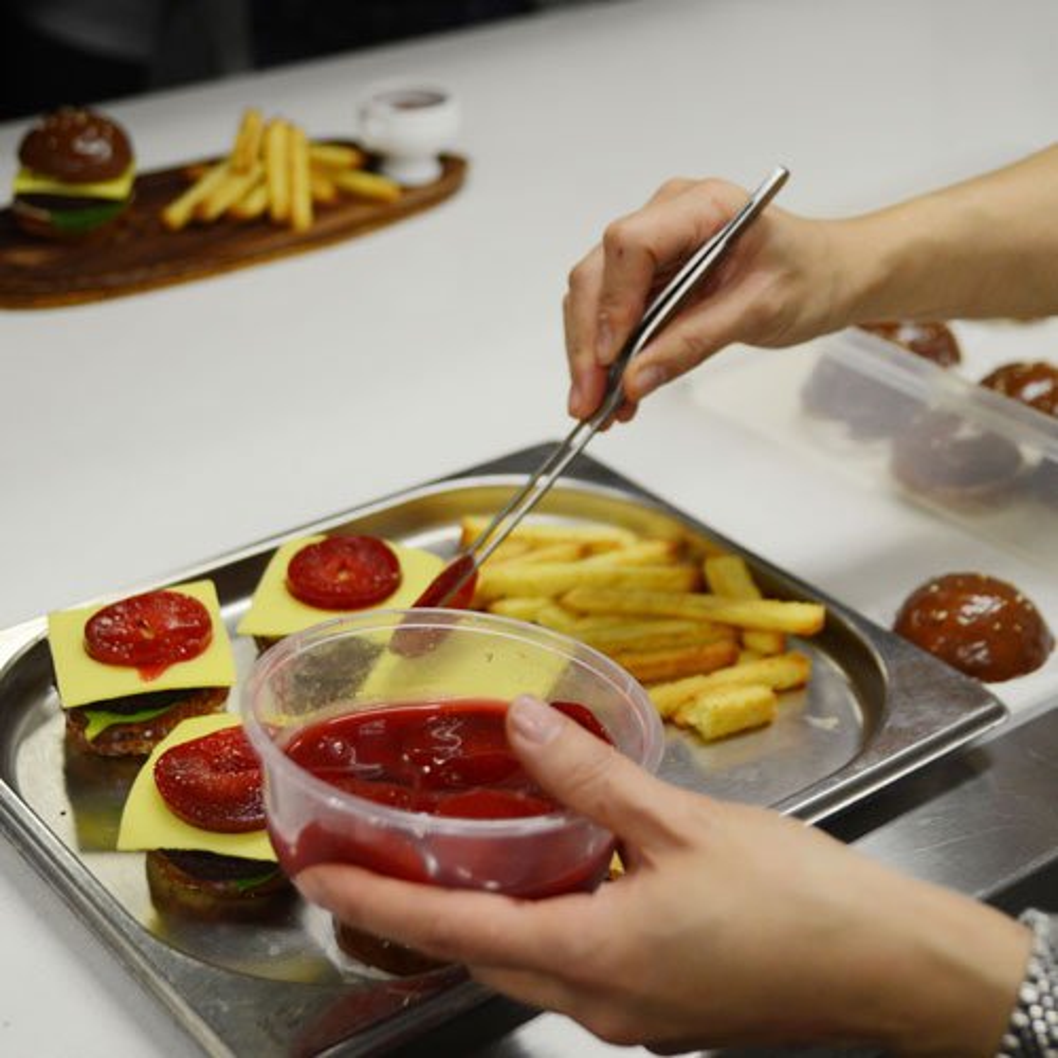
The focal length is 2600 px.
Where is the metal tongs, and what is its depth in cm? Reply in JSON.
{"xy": [612, 392], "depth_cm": 85.4}
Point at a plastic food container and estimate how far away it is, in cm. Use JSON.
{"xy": [434, 678], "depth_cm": 77.2}
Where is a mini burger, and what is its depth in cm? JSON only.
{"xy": [335, 582], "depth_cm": 86.0}
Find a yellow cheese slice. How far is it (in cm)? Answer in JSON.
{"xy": [301, 616], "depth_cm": 85.5}
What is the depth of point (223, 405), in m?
1.065
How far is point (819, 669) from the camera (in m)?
0.877
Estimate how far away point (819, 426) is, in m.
1.040
